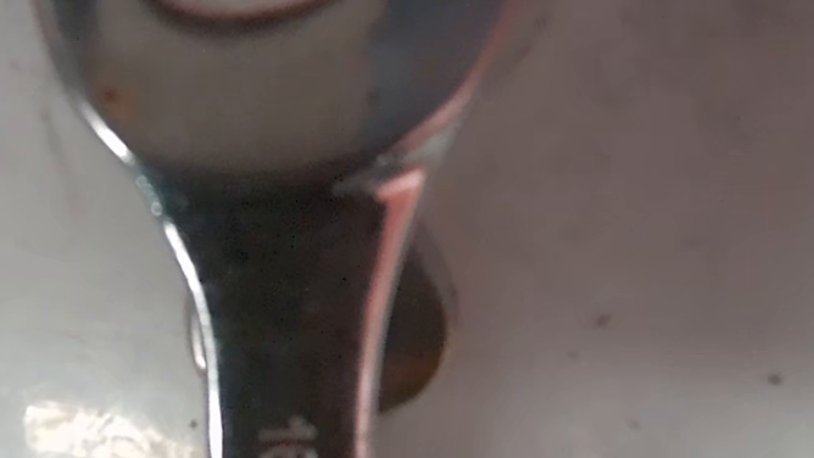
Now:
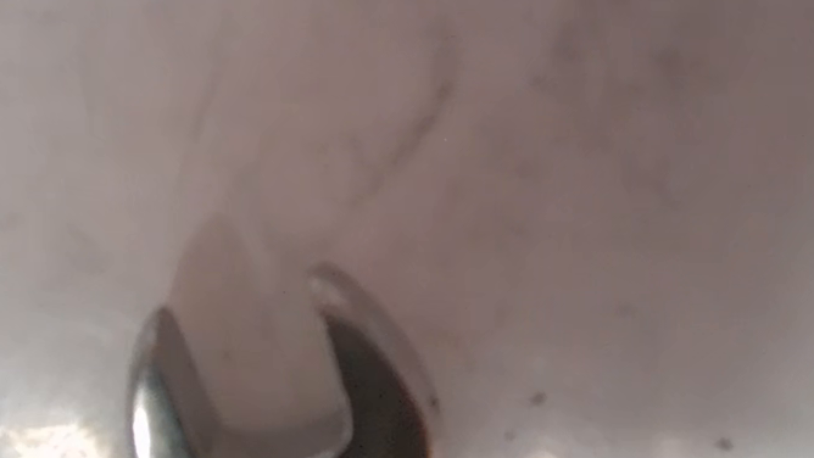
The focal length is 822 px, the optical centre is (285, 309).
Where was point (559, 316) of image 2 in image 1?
[628, 244]
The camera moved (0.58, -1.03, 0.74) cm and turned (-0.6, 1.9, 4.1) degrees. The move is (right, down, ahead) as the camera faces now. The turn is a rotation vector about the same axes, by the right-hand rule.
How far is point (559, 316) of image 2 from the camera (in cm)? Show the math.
In image 1: (628, 244)
Lens distortion: small
With the camera's turn undone = (628, 244) rotated by (0.6, -1.9, -4.1) degrees = (591, 213)
Disparity in y = 213 - 316 = -103 px
Pixels from centre = 213 - 309 = -96 px
Depth = (focal length * move down - pixels from centre * move ahead) / disparity = (822 * (-1.03) - (-96) * 0.74) / (-103) = (-846.66 - (-71.04)) / (-103) = -775.62 / (-103) = 7.5 cm
